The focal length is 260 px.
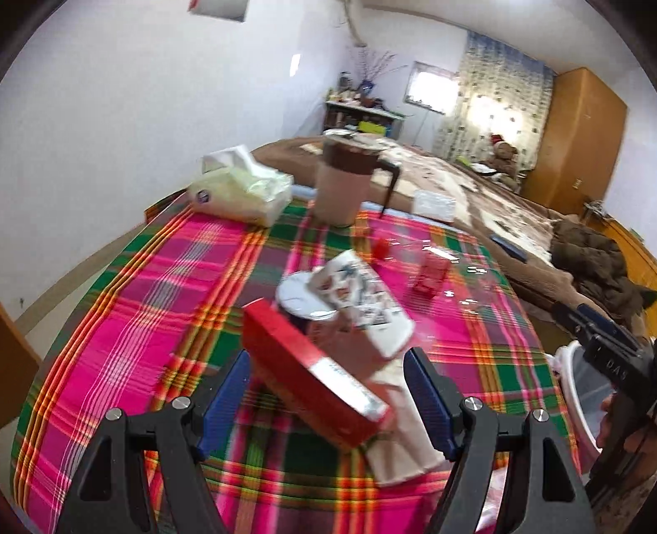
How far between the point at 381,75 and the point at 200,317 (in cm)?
287.5

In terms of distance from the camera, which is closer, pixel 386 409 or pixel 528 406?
pixel 386 409

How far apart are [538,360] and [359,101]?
8.679 ft

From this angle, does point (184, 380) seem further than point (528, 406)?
No

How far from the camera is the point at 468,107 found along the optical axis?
188.8 centimetres

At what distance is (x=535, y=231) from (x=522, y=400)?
3.990ft

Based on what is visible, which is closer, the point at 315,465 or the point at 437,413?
the point at 437,413

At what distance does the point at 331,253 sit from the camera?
1.064ft

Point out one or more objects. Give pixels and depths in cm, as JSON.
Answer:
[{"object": "patterned paper cup", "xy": [363, 295], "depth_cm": 17.7}, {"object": "white lid", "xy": [299, 297], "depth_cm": 17.3}, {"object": "tissue pack", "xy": [243, 191], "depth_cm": 31.7}, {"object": "lidded mug", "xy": [347, 183], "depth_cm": 33.7}, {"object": "red flat box", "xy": [313, 374], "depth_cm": 12.8}, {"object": "pale wrapper", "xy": [403, 434], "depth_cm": 13.4}]

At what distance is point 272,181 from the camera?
343 mm

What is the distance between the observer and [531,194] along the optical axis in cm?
176.5

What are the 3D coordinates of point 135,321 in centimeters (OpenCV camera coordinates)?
(-17.8, 4.6, 18.4)

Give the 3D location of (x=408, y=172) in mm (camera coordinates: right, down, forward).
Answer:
(340, -408, 1016)

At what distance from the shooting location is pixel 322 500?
112mm

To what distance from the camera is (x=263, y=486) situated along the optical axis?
0.113 m

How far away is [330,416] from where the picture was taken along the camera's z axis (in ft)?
0.424

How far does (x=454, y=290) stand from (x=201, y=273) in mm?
311

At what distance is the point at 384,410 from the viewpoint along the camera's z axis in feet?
0.390
